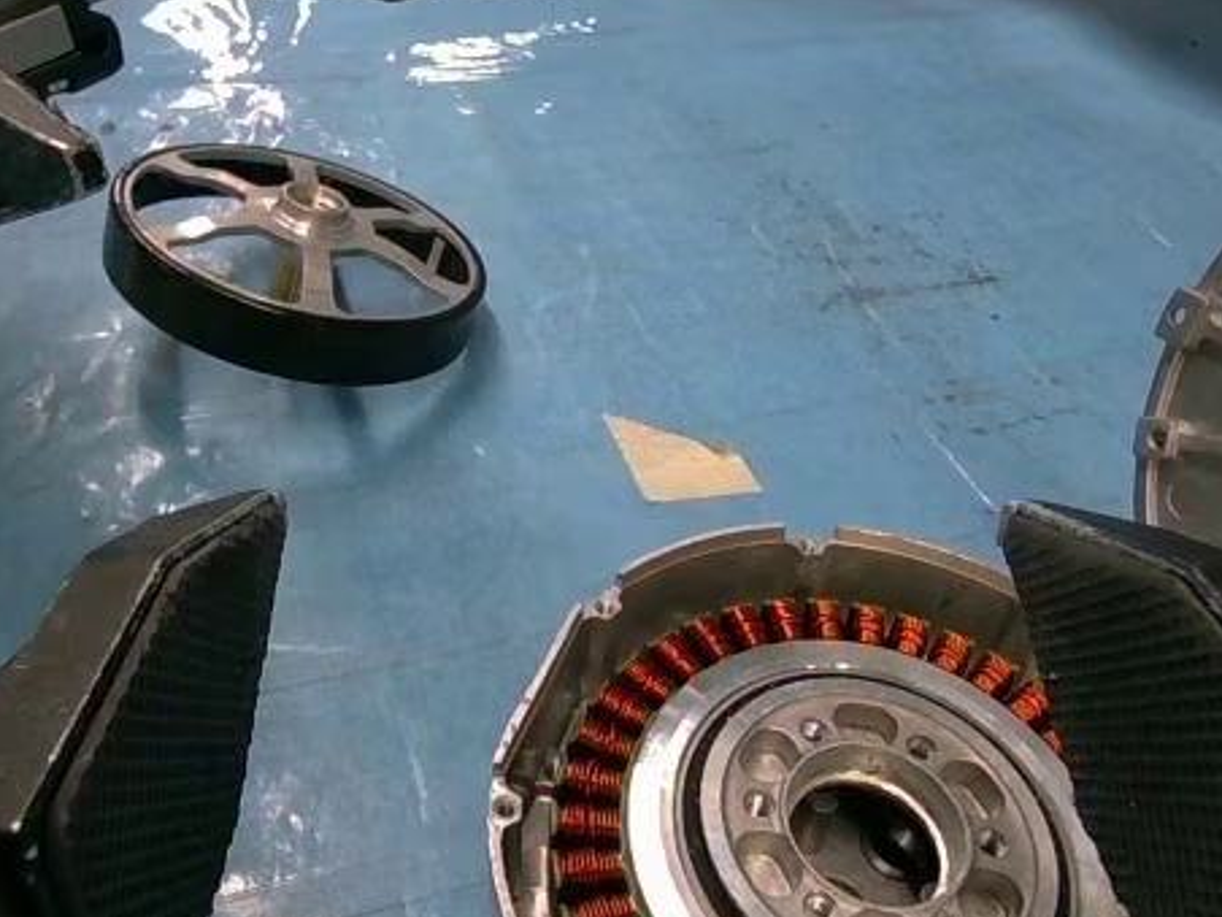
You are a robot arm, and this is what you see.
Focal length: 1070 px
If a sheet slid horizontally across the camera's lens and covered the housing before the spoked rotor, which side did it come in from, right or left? Right
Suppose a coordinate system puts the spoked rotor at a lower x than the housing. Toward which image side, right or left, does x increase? Right
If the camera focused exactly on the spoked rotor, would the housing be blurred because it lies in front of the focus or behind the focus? In front of the focus
